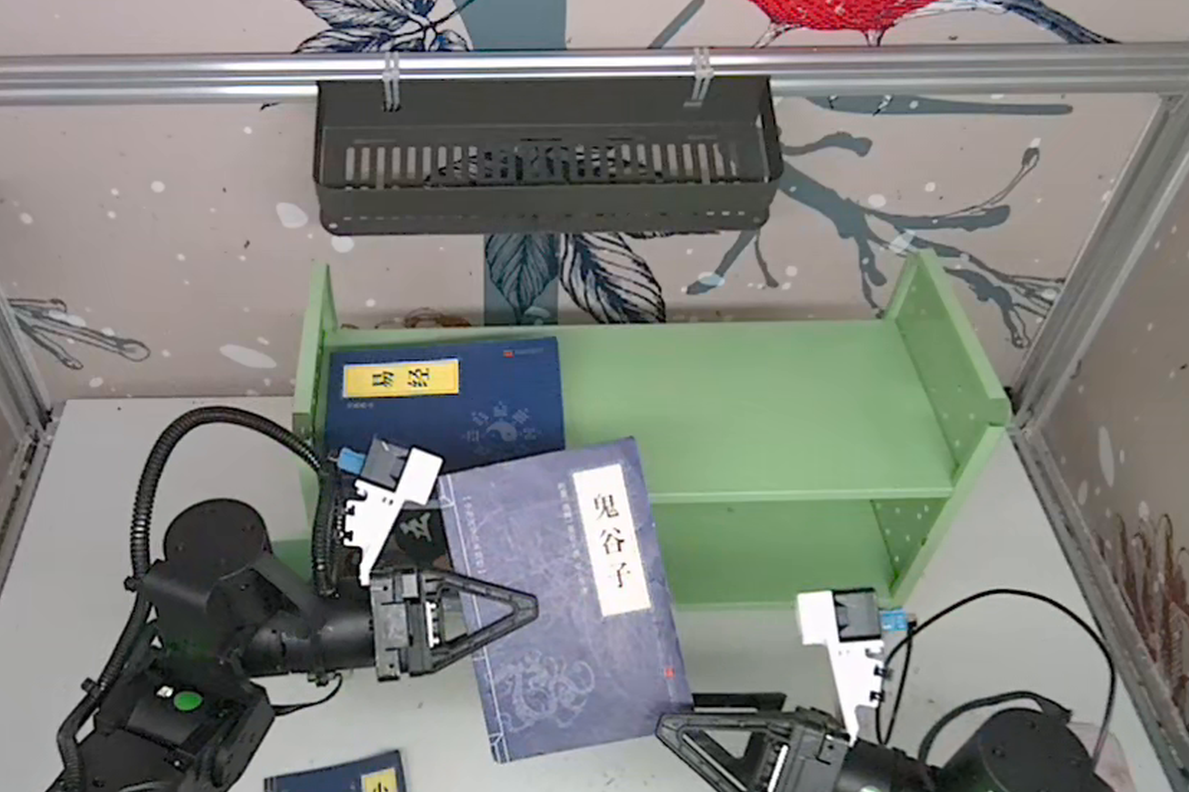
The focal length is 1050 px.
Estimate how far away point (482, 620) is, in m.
0.65
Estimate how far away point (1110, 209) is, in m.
1.06
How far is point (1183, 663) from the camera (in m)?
1.00
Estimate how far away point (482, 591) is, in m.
0.65
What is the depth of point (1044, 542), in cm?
110.5
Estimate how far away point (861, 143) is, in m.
1.03
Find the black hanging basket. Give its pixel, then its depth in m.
(696, 151), 0.949 m
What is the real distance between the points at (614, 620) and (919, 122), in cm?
66.4
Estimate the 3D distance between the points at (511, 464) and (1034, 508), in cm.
76.1
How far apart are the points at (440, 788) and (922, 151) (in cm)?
76.4
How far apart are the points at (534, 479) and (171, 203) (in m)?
0.62
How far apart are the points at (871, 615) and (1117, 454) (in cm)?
66.6
